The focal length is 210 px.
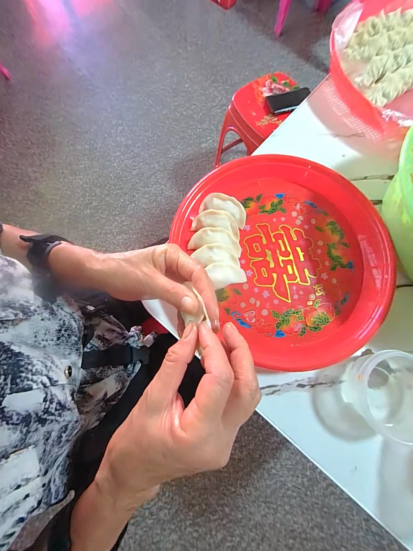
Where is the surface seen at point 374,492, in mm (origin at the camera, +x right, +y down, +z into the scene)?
(209, 270, 259)

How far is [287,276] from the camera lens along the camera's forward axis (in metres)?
0.318

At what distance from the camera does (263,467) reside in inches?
31.56

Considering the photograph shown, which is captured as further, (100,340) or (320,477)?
(320,477)

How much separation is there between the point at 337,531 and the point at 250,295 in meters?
1.070

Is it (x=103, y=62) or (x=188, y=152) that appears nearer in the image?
(x=188, y=152)

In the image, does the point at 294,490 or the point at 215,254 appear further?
the point at 294,490

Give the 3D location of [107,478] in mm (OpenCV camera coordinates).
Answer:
(-71, 146, 149)

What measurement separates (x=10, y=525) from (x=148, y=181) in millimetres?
1177

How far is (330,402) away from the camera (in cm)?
28.3

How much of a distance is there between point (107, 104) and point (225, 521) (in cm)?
203.1

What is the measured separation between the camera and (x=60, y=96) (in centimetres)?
121.7

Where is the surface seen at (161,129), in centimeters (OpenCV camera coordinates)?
(-25.4, -82.1, 117.1)

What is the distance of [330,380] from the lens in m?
0.288

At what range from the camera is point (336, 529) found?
29.47 inches

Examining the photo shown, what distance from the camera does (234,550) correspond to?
0.724m

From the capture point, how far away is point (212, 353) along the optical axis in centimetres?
15.1

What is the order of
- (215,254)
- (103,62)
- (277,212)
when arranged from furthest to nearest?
(103,62)
(277,212)
(215,254)

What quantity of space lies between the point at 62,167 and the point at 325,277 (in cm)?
132.5

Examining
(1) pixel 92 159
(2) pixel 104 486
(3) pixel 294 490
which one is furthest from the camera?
(1) pixel 92 159

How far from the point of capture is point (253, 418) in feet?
2.800

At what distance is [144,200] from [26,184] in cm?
59.4

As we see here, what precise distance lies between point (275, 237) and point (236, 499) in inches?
38.85
